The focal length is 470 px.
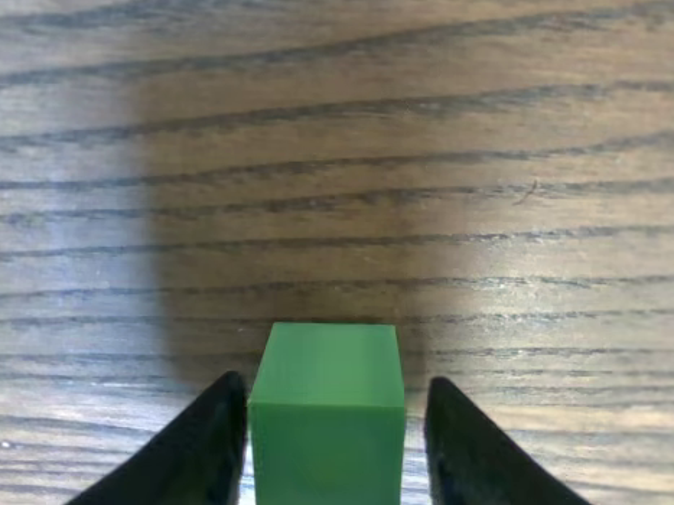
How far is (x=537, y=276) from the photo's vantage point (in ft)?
0.328

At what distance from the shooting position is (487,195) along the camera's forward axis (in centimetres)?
9.5

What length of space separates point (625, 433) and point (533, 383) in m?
0.028

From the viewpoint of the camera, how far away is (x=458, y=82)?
3.47 inches

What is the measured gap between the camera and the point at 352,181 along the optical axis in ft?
0.312

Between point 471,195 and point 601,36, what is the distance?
36 mm

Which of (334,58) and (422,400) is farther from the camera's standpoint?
(422,400)

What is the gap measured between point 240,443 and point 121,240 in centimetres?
4.9

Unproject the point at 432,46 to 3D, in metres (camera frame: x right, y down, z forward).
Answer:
(0.017, -0.037, 0.086)

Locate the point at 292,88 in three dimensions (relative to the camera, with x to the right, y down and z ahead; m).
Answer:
(-0.008, -0.031, 0.089)

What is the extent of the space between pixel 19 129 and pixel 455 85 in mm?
85

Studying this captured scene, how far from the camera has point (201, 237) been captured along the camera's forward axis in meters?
0.098

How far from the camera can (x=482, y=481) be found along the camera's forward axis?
6.6 cm

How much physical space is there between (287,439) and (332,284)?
3.4cm

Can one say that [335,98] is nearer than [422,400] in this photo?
Yes

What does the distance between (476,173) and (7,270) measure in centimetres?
10.2

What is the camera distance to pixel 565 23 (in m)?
0.085

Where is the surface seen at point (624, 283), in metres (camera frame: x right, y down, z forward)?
(0.061, 0.007, 0.100)

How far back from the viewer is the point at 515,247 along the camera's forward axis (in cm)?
9.8

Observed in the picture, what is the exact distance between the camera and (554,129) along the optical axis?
0.297 feet
